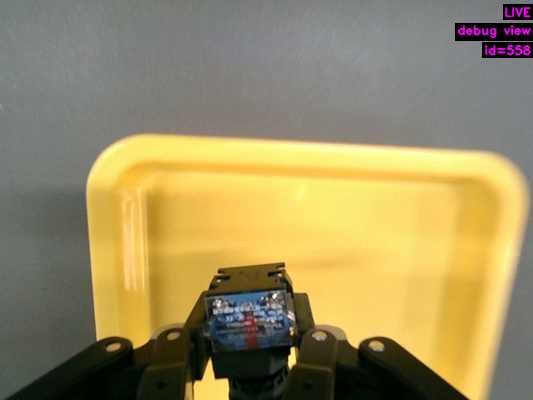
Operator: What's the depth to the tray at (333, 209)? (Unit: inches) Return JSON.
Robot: {"estimate_in": 9}
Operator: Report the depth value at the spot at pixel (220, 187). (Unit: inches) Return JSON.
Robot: {"estimate_in": 8}
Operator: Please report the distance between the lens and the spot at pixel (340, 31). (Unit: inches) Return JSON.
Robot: {"estimate_in": 8}
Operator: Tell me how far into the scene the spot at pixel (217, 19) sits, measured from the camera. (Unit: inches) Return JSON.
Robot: {"estimate_in": 8}
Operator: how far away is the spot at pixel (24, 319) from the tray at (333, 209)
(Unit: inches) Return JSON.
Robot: {"estimate_in": 9}
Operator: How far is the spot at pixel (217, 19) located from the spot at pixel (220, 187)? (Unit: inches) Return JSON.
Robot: {"estimate_in": 4}
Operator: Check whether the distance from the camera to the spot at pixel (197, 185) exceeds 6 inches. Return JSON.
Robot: {"estimate": true}
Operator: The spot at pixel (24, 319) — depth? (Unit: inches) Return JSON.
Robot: {"estimate_in": 9}
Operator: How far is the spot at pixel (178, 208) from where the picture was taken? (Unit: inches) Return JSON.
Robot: {"estimate_in": 8}
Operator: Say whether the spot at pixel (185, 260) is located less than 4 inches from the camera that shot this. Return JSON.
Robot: {"estimate": false}
